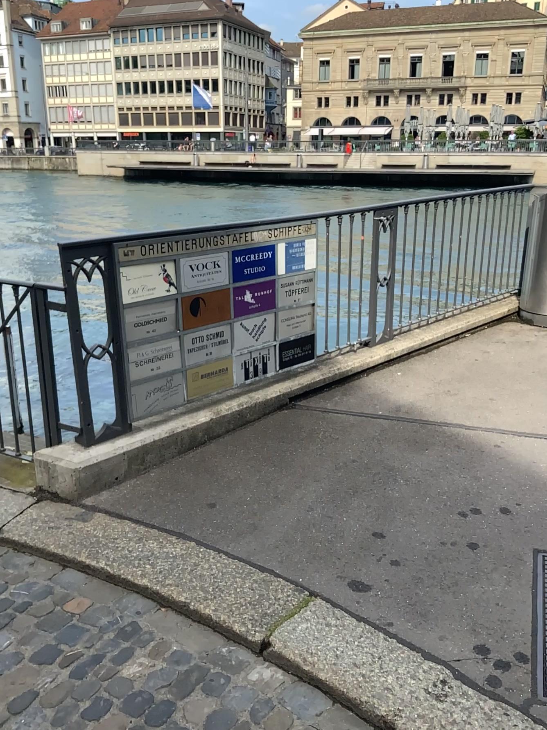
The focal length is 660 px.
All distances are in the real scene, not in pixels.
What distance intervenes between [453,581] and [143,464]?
5.37ft

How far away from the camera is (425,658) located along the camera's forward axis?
2.11 metres

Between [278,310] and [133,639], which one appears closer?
[133,639]

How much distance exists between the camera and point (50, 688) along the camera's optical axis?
2077 mm

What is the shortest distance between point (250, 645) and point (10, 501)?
1.52 meters

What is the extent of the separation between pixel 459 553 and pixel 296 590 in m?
0.68

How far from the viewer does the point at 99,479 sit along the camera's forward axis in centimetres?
324

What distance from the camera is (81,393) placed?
3.16m

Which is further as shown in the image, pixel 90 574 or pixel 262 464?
pixel 262 464

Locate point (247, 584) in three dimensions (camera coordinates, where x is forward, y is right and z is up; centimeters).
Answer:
(250, -10, -83)

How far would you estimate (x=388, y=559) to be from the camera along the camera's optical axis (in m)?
2.60

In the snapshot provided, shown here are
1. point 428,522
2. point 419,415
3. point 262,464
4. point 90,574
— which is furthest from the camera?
point 419,415

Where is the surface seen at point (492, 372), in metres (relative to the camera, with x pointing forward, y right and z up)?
(4.45, 1.49, -0.05)

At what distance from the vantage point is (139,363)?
132 inches

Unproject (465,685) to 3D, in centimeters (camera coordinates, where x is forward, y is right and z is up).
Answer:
(200, 58, -97)

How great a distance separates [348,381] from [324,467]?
118cm

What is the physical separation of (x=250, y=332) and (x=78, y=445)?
1.17 meters

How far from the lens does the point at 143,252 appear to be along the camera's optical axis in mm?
3206

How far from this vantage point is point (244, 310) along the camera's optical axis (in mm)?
3754

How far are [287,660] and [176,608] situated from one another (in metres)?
0.49

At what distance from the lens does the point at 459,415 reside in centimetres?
381

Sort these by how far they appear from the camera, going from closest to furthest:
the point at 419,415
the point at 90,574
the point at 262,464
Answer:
the point at 90,574, the point at 262,464, the point at 419,415

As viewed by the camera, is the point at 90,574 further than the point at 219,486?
No
